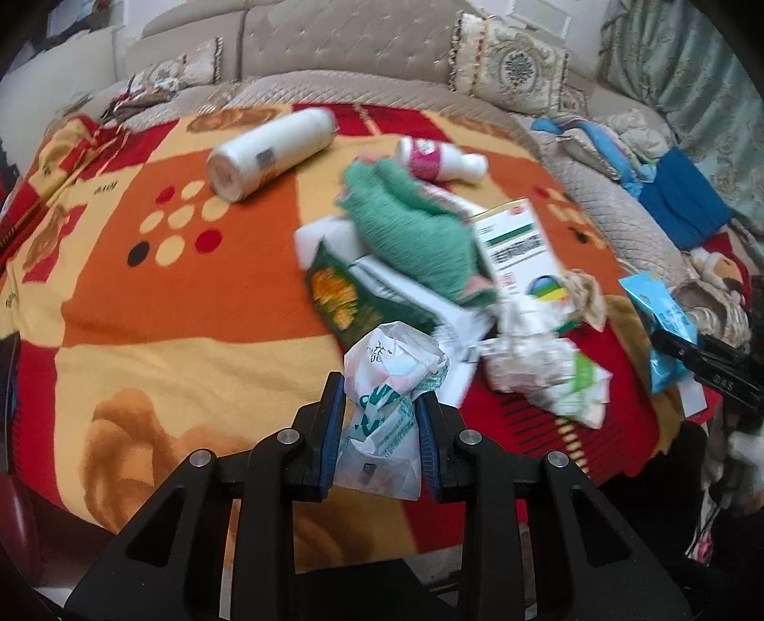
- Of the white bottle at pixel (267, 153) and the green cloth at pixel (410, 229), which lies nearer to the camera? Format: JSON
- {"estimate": "green cloth"}
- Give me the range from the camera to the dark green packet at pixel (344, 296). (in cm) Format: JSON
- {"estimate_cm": 17.5}
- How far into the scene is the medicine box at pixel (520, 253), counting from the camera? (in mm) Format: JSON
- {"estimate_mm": 188}
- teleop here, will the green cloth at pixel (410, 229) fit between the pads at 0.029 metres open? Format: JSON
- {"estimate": false}
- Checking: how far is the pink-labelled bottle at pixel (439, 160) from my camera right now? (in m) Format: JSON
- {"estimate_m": 0.302}
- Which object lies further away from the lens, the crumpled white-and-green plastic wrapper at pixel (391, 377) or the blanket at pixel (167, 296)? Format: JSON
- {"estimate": "blanket"}
